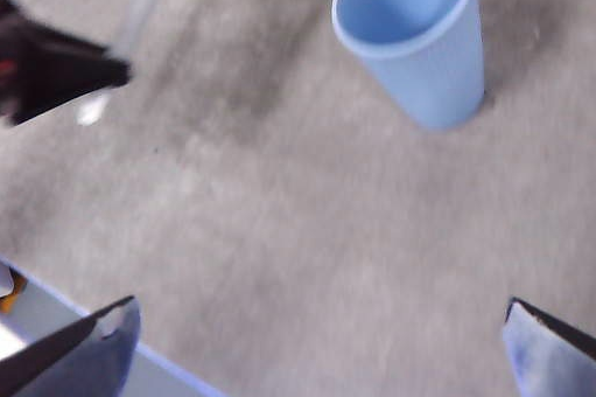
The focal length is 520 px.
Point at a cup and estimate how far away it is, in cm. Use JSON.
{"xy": [405, 6], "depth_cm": 33.8}
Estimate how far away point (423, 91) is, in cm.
31.3
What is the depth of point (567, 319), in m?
0.295
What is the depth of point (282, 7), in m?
0.482
